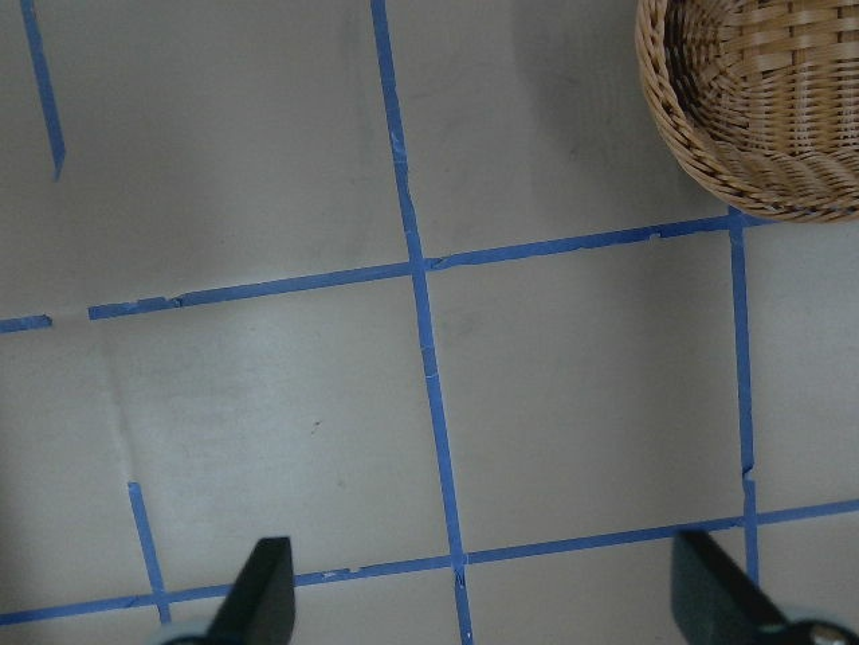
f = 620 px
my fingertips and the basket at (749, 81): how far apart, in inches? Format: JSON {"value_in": 15.9}
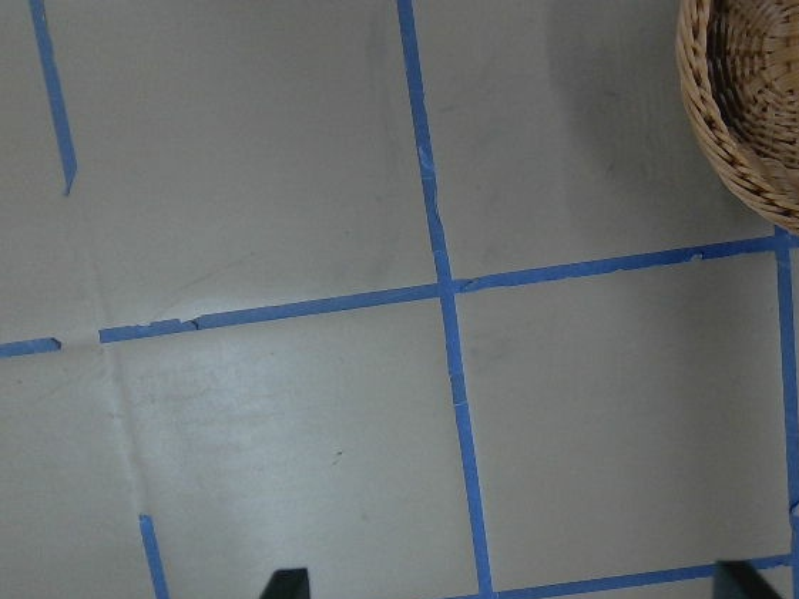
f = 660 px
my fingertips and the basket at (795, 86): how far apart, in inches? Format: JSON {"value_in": 16.0}
